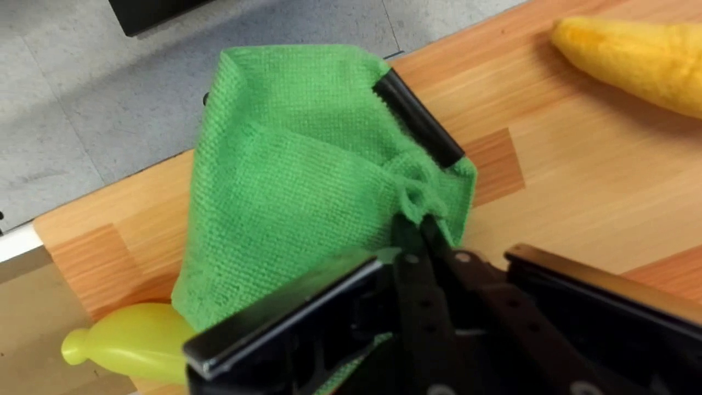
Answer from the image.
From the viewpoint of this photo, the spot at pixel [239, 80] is 156 mm away.
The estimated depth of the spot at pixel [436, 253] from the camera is 135 mm.
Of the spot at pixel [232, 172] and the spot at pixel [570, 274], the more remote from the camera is the spot at pixel [232, 172].
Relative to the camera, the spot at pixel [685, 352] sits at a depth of 91 mm.
